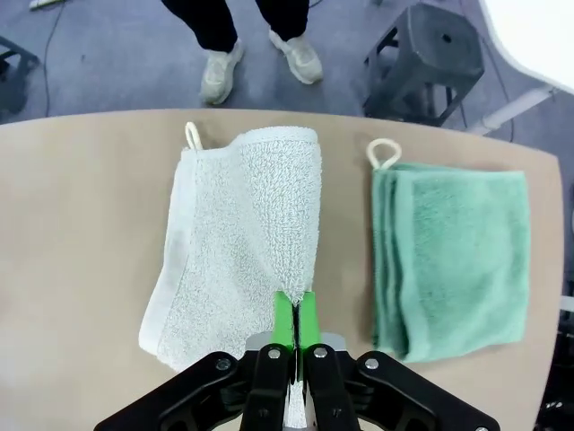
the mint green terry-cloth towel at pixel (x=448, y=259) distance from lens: 10.5 in.
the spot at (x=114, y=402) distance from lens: 10.4 in.
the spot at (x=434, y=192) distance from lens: 10.7 in.
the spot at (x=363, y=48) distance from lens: 48.2 in.
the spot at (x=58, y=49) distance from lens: 46.4 in.
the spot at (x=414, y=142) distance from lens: 11.5 in.
